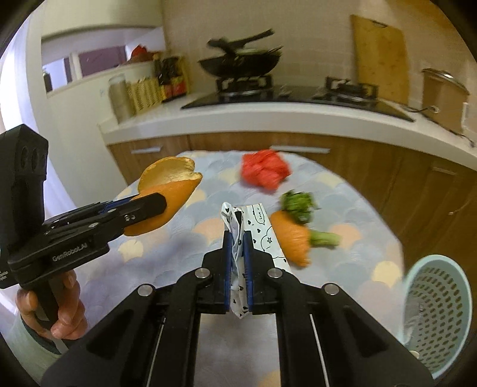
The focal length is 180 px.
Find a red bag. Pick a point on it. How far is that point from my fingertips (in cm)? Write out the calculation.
Where the fingertips would meet: at (239, 244), depth ~ 12.9 cm
Red bag: at (264, 168), depth ~ 31.4 cm
Forward = object depth - fingertip depth = 31.4 - 12.9 = 18.5 cm
Right of the fingertips ~ 4.5 cm
Down from the fingertips ~ -8.0 cm
Straight-line distance = sqrt(forward**2 + right**2 + down**2) = sqrt(18.5**2 + 4.5**2 + (-8.0)**2) = 20.7 cm
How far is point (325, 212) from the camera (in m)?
0.27
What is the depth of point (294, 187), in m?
0.32
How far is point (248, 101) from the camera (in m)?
0.45
